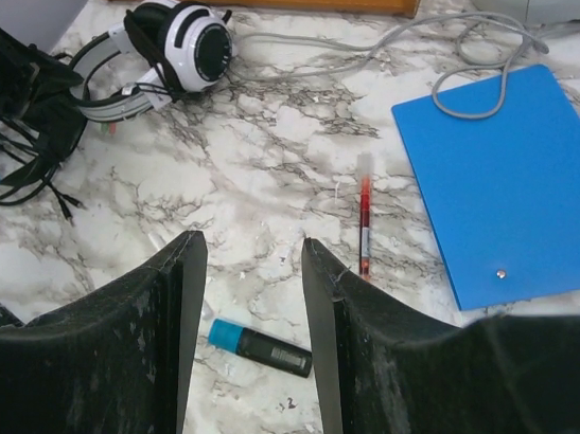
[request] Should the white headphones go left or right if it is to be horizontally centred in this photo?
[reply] Right
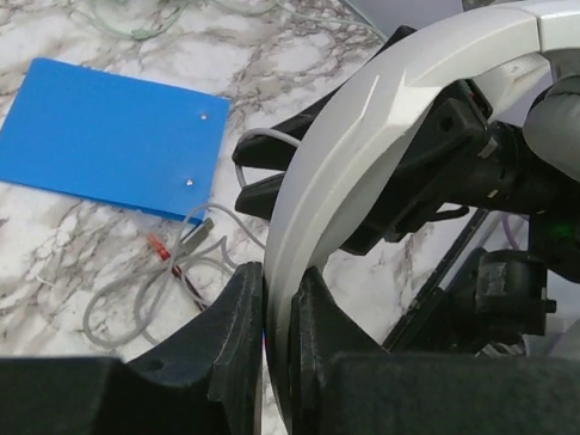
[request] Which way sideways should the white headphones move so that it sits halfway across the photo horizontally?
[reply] Left
